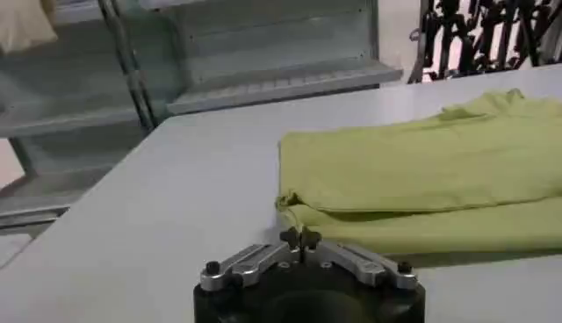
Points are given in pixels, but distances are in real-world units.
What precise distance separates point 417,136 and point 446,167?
0.281 feet

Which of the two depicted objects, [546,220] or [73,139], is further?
[73,139]

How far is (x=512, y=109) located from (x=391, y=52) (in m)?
1.024

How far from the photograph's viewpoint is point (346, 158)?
1.250ft

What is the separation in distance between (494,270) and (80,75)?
65.63 inches

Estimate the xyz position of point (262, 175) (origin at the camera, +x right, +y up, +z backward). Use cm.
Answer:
(-2.4, -1.8, -38.9)

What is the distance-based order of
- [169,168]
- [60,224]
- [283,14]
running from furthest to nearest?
[283,14] → [169,168] → [60,224]

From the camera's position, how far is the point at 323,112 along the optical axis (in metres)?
0.571

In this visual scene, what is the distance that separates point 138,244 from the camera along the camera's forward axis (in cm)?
30.3

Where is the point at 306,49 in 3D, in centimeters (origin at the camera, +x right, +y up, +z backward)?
(12.2, 52.7, -135.0)

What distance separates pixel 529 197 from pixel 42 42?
4.369ft

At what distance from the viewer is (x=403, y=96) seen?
58.9 centimetres

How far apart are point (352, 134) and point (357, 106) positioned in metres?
0.161

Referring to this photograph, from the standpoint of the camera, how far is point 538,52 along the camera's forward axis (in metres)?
1.271

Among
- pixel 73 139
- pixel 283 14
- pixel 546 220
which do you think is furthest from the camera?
pixel 73 139

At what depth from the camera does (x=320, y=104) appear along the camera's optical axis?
61.9 centimetres

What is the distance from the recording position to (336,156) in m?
0.389

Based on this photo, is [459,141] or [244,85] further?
[244,85]

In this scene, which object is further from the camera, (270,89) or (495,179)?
(270,89)

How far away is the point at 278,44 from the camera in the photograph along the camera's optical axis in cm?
133.7

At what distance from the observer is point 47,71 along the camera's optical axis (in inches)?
53.07

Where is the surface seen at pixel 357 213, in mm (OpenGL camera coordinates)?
(76, -50, -284)

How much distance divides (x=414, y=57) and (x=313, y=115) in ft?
3.491
